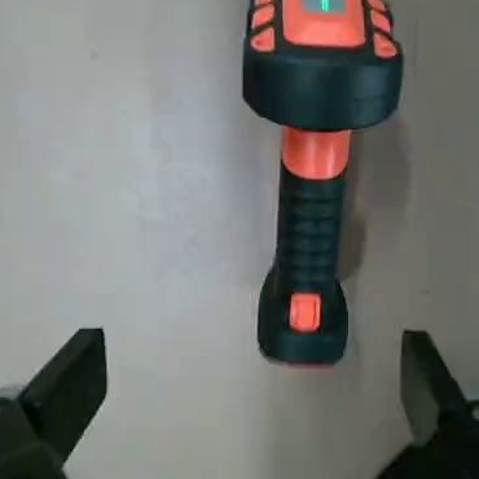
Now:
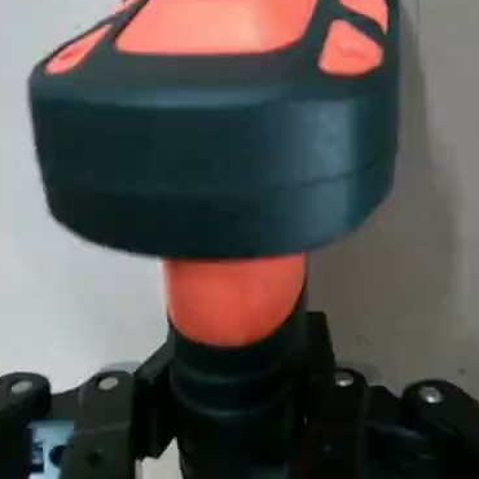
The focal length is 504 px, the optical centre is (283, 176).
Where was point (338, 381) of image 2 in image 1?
on the gripper
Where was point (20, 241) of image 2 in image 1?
[150, 181]
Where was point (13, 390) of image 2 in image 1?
on the gripper
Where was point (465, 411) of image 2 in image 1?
on the gripper
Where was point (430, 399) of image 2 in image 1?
on the gripper
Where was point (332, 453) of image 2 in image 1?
on the gripper
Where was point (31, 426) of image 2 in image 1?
on the gripper
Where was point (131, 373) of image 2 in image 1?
on the gripper
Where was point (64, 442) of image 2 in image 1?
on the gripper
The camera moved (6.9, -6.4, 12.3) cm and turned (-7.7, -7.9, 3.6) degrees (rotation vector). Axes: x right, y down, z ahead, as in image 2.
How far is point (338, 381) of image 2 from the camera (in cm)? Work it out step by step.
Match in image 1: it moves with the camera, so can't triangulate
Depth ≈ 11.2 cm
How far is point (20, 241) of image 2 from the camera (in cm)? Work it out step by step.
Match in image 1: (150, 181)
Lens distortion: small
Corrected for the turn = (150, 181) rotated by (7.7, 7.9, -3.6) degrees = (220, 120)
Parallax in x = 220 - 20 = 200 px
Pixels from centre = 220 - 283 = -63 px
Depth = (focal length · move right - pixels from centre · move ahead) / parallax = (504 · 6.9 - (-63) · 12.3) / 200 = (3477.6 - (-774.9)) / 200 = 4252.5 / 200 = 21.3 cm
